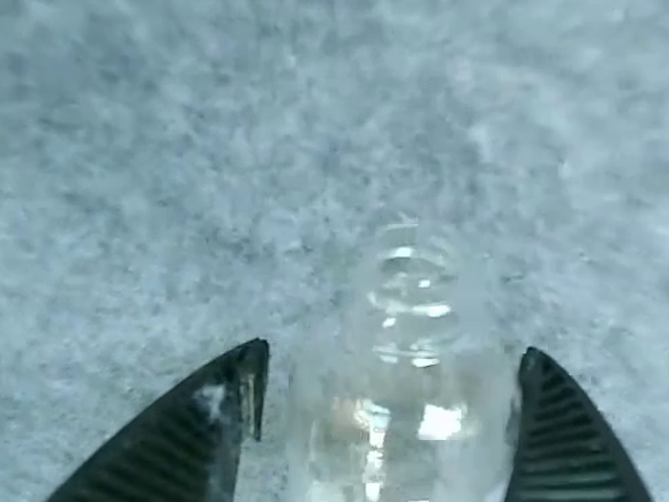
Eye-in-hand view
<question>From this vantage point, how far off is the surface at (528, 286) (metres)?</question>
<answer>0.115m.</answer>
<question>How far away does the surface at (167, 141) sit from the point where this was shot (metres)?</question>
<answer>0.107m.</answer>
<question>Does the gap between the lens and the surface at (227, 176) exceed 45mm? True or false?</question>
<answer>True.</answer>
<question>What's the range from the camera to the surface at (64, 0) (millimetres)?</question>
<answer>96mm.</answer>
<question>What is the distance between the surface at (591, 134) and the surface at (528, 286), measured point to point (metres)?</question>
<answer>0.031m.</answer>
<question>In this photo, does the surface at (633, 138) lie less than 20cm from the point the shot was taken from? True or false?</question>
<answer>True.</answer>
